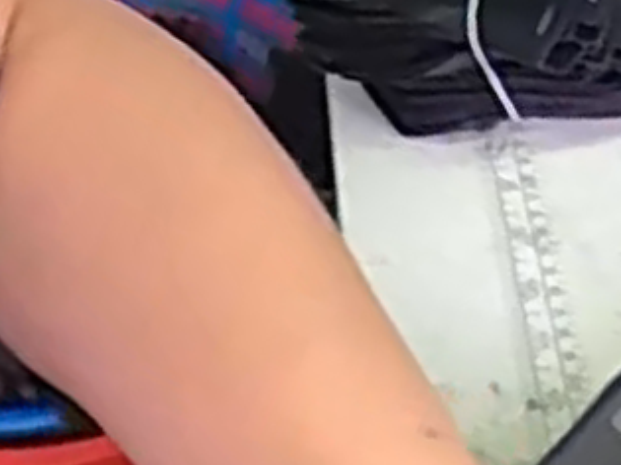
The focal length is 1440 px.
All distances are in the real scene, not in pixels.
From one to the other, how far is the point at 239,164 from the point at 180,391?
61 millimetres

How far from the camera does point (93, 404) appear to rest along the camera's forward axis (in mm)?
326

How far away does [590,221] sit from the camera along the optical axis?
0.52 metres

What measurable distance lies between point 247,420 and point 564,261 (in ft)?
0.91

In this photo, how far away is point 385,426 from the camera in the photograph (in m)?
0.25

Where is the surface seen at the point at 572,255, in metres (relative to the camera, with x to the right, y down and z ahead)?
(0.094, 0.008, 0.512)

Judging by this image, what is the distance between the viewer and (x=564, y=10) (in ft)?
1.72

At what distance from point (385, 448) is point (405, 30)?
12.39 inches

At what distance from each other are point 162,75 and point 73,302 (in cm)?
6.0

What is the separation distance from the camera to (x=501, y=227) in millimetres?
529

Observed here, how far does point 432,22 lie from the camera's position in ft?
1.74

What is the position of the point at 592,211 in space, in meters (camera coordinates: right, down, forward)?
(0.104, -0.008, 0.527)

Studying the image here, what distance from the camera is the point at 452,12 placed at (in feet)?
1.75

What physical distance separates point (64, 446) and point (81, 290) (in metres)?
0.76

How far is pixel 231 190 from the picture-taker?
1.021 feet

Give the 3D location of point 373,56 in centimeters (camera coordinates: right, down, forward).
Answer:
(2.4, -6.7, 54.8)

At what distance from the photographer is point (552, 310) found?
49.5 centimetres
